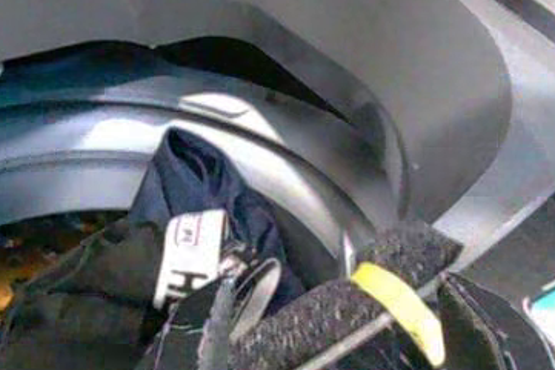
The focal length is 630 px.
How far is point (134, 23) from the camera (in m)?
0.367
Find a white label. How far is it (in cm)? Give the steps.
Pixel: (192, 240)
Opposite edges: (163, 254), (219, 263)
Span in the image = √((219 − 163)² + (263 − 254)²) = 57 px
Real span ≈ 3.1 cm
Distance from the camera = focal length × real span ÷ span in the image = 630 × 3.1 ÷ 57 = 34.3 cm
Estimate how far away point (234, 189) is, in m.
0.392
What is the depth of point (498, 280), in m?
0.153
